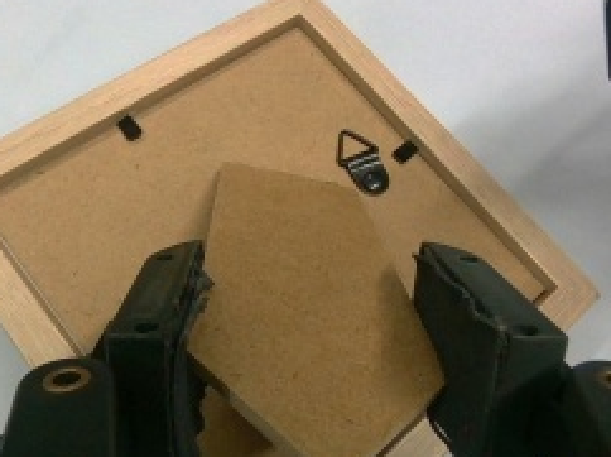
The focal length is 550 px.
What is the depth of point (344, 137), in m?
0.143
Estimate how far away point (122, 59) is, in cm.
22.6
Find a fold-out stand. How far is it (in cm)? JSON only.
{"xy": [299, 334], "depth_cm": 8.8}
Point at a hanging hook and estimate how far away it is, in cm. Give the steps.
Location: (364, 162)
Endpoints: (339, 138), (387, 186)
Size in pixels = sqrt((387 - 339)**2 + (186 - 138)**2) = 68 px
Real size ~ 1.8 cm
Distance = focal length * real size / size in pixels = 550 * 1.8 / 68 = 14.6 cm
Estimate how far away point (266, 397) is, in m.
0.079
